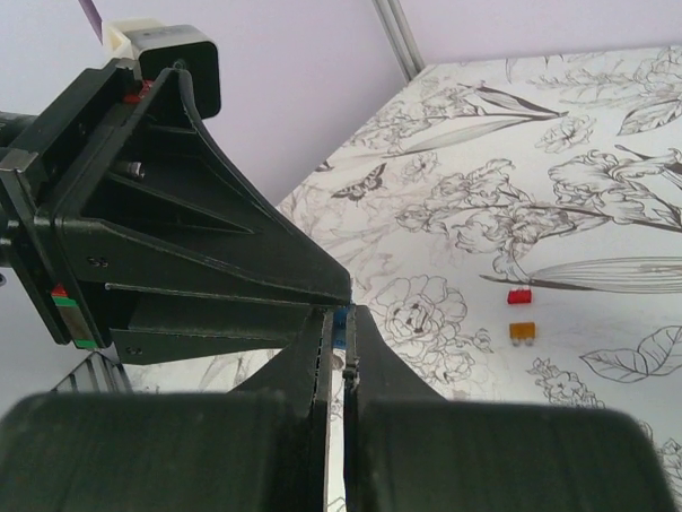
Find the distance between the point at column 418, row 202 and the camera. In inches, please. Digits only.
21.1
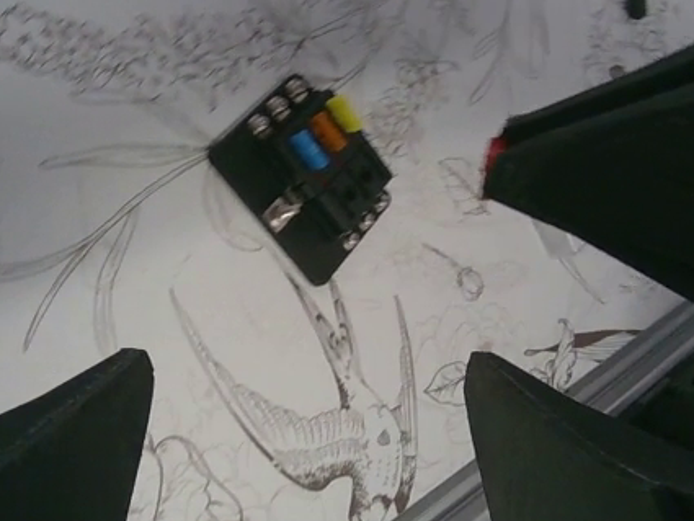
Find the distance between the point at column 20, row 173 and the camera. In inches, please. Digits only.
9.6
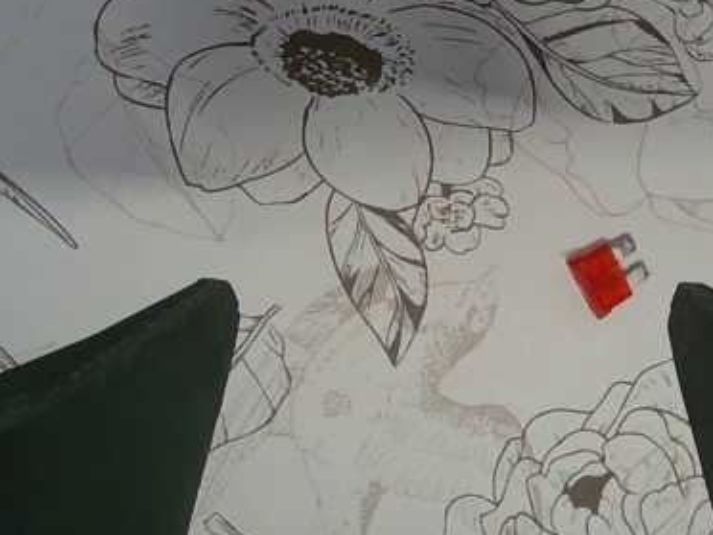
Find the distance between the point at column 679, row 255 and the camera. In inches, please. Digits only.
7.9
